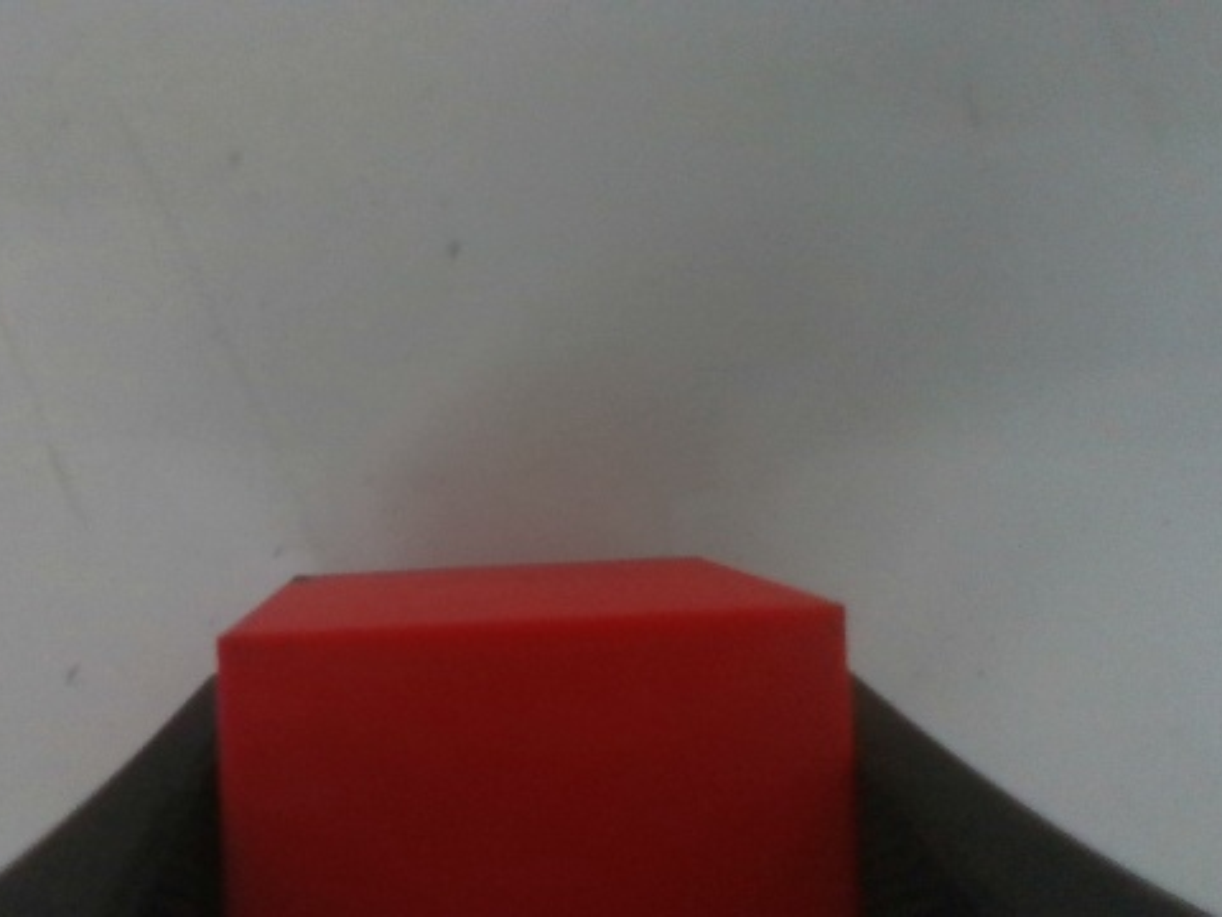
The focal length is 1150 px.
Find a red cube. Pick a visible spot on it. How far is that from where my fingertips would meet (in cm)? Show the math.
Where the fingertips would meet: at (537, 741), depth: about 11.9 cm
Red cube: at (535, 739), depth: about 9.6 cm
Forward = object depth - fingertip depth = 9.6 - 11.9 = -2.3 cm
Right of the fingertips: about -0.1 cm
Down from the fingertips: about -0.6 cm
Straight-line distance = sqrt(forward^2 + right^2 + down^2) = sqrt((-2.3)^2 + (-0.1)^2 + (-0.6)^2) = 2.4 cm
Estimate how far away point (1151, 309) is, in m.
0.159
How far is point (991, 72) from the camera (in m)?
0.156
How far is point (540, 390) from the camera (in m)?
0.153
